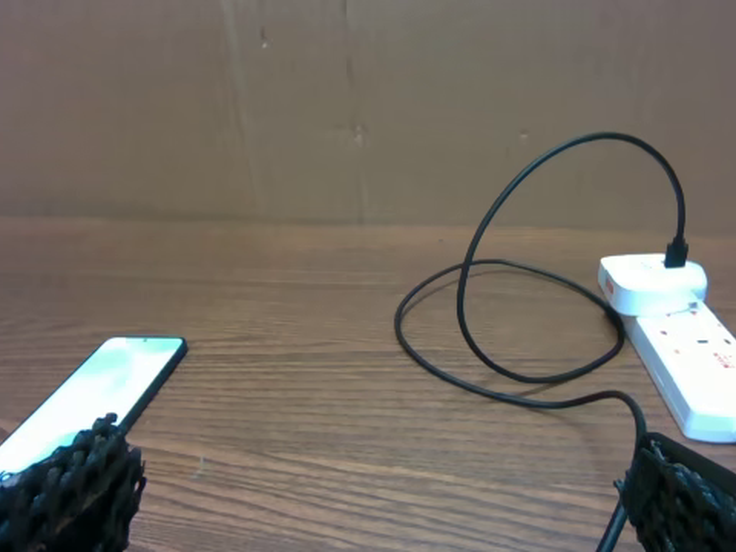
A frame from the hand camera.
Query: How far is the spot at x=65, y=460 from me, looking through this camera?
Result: 79 mm
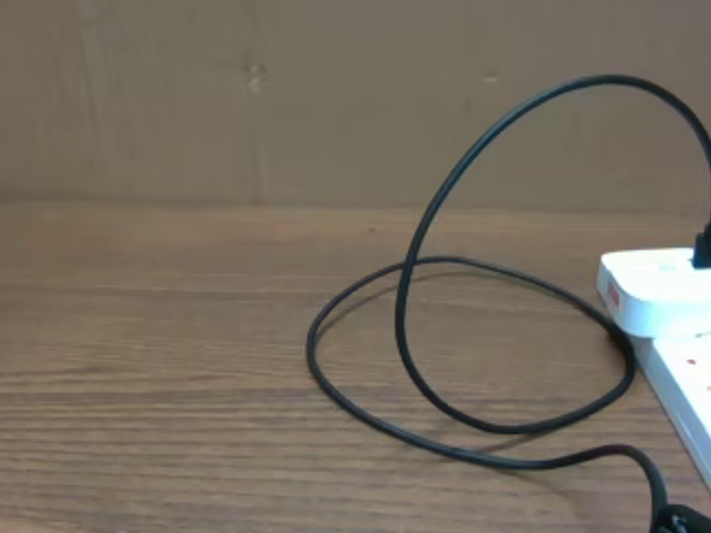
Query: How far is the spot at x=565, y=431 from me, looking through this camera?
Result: 366 mm
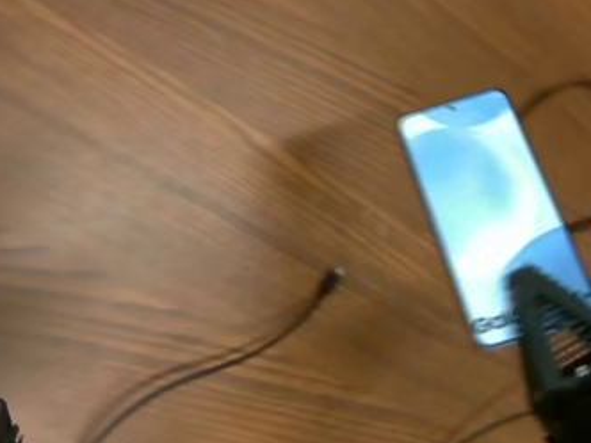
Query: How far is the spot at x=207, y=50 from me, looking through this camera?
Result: 477 mm
